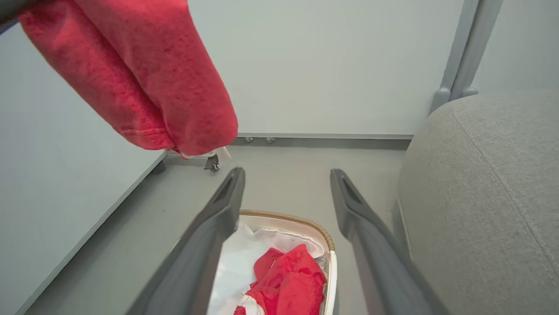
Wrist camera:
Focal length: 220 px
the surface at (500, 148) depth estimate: 9.7 inches
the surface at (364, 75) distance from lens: 24.0 inches
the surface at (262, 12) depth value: 22.3 inches
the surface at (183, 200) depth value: 29.0 inches
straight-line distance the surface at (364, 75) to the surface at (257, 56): 12.7 inches
